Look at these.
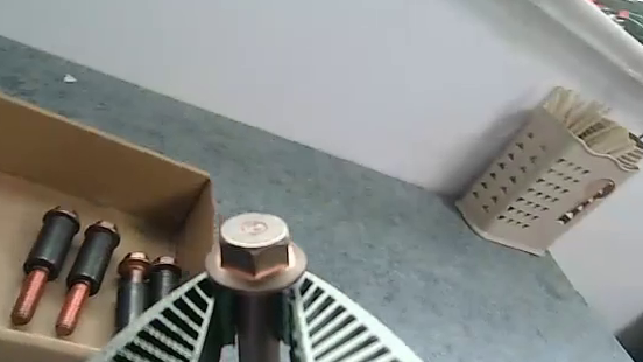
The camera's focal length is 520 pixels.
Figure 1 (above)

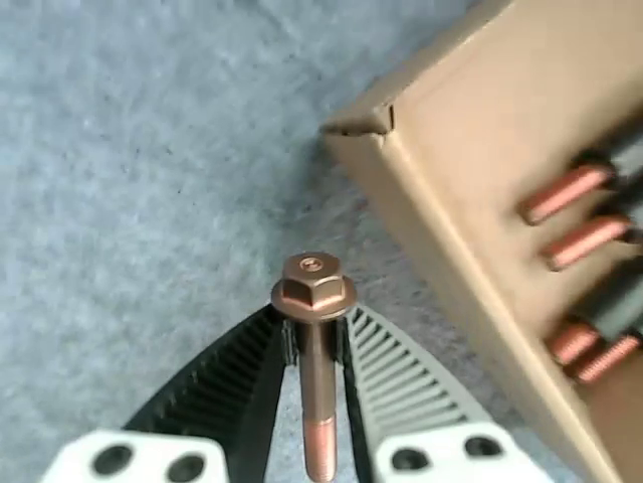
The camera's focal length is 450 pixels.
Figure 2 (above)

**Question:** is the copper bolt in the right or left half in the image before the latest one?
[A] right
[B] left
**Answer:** B

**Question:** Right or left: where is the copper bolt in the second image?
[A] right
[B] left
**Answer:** A

